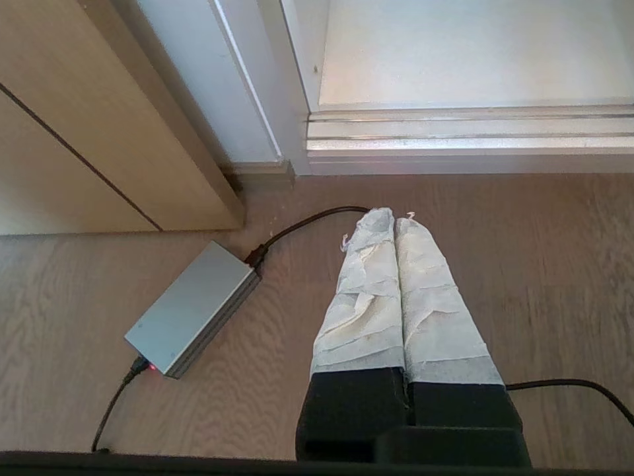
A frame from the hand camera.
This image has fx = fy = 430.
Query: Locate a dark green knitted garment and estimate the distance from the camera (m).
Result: No dark green knitted garment in view.
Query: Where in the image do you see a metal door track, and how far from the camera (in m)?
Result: [481, 125], 0.769 m
